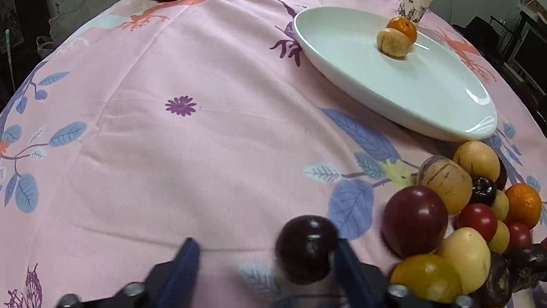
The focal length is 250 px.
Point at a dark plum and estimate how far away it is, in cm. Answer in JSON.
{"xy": [308, 249], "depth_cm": 10.4}
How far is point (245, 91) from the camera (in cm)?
19.4
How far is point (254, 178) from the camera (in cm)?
14.7
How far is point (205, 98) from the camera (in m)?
0.19
